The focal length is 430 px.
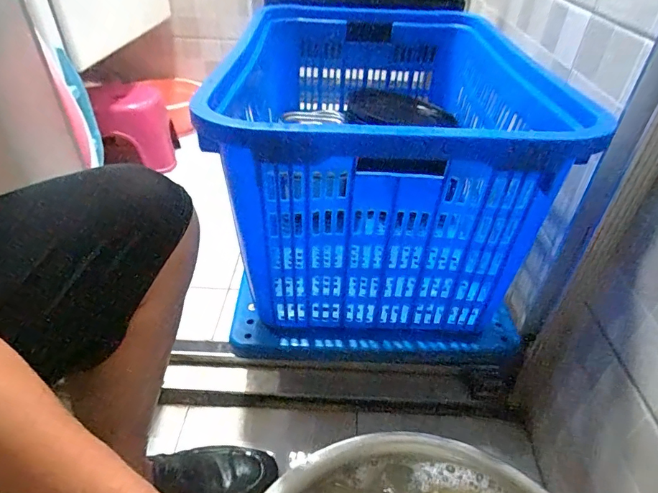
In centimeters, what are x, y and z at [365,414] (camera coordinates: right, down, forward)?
(6.8, 30.5, 75.9)

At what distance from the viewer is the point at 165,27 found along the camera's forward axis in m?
1.738

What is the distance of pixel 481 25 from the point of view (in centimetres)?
88.8

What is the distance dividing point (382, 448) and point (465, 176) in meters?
0.373

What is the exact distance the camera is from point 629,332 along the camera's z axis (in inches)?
20.33

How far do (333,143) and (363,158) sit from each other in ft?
0.135

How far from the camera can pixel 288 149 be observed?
0.448 meters

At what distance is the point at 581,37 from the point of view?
722 millimetres

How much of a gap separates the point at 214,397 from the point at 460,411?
1.454 feet

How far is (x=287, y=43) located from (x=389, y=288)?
72.1 centimetres

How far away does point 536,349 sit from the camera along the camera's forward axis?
0.681 m

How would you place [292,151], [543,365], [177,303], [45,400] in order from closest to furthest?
1. [45,400]
2. [292,151]
3. [177,303]
4. [543,365]

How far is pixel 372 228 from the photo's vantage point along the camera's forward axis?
0.554m

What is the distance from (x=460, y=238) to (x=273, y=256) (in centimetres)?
24.9

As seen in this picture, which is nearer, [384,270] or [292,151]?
[292,151]

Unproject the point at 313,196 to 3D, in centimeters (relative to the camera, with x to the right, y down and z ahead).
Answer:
(-1.8, -5.9, 50.8)

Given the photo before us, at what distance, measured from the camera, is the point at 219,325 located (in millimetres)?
970

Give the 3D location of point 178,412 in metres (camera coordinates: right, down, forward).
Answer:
(-0.270, 0.300, 0.755)

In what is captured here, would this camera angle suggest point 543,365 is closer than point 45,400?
No

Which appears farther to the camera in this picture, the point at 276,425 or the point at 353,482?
the point at 276,425

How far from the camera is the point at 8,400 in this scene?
1.048 ft

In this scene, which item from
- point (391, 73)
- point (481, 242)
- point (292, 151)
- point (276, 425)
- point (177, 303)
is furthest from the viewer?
point (391, 73)

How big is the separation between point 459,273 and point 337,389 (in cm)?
33.5
